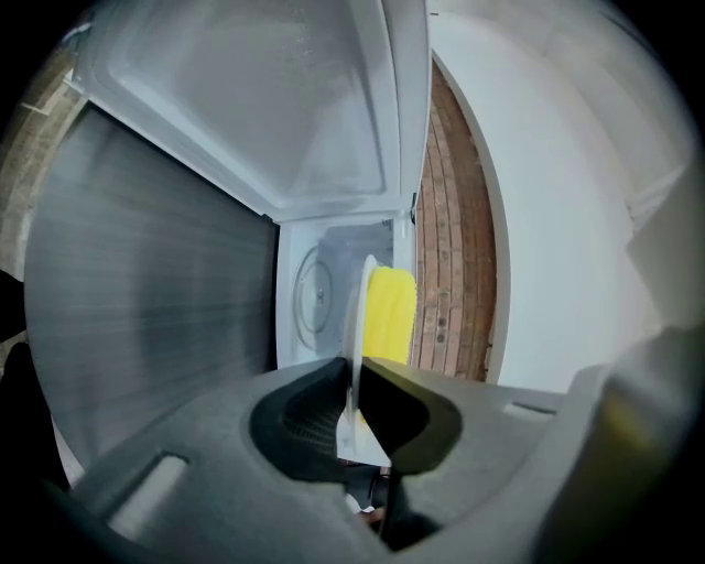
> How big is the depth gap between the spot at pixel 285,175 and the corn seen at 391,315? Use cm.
4.7 cm.
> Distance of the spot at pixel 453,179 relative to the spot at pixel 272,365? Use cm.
97.7 cm.
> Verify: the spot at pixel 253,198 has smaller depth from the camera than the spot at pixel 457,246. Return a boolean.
True
